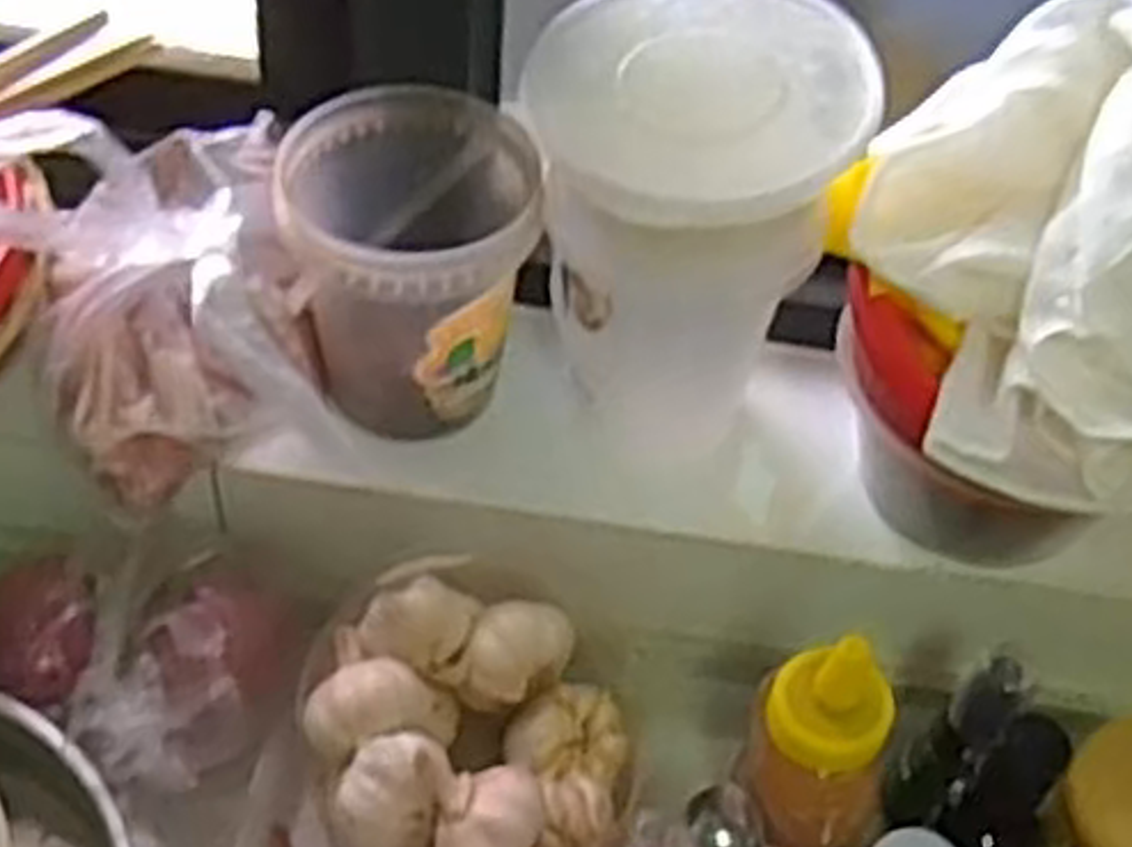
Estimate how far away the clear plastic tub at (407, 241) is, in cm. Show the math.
Edge pixels: (407, 84), (407, 440)
Real size ≈ 17.0 cm
Apparent size = 440 − 84 = 356 px
Focal length ≈ 1530 px
Distance = focal length × real size ÷ apparent size = 1530 × 17.0 ÷ 356 = 73.1 cm
